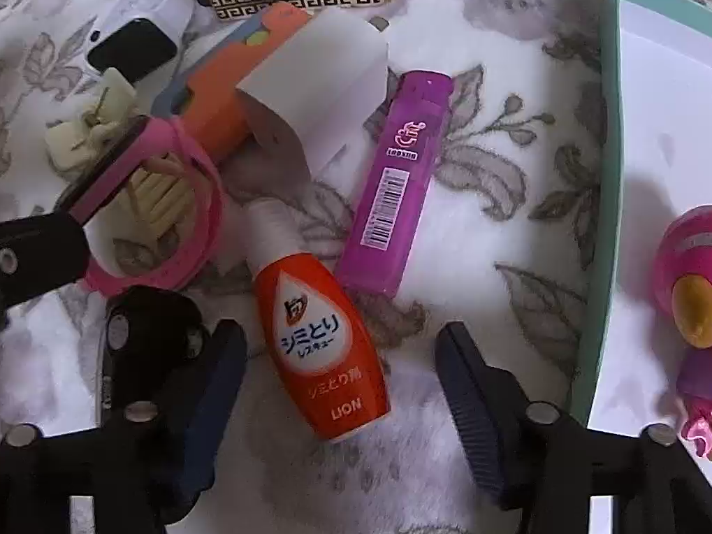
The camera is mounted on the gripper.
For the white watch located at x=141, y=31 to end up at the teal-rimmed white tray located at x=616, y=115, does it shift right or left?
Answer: right
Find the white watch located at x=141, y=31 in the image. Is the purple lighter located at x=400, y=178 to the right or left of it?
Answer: right
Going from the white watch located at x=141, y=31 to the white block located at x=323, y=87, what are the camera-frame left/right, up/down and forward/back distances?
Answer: 76 mm right, 40 mm down, 39 mm back
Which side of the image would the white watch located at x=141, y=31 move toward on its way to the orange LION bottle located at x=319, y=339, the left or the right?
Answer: right
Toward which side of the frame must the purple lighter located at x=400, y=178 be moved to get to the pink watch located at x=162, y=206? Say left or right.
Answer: left
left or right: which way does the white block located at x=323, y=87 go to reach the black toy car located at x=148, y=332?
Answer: left
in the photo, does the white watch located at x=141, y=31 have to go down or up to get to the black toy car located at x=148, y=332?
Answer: down
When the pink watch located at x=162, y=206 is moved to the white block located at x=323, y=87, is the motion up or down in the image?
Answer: up
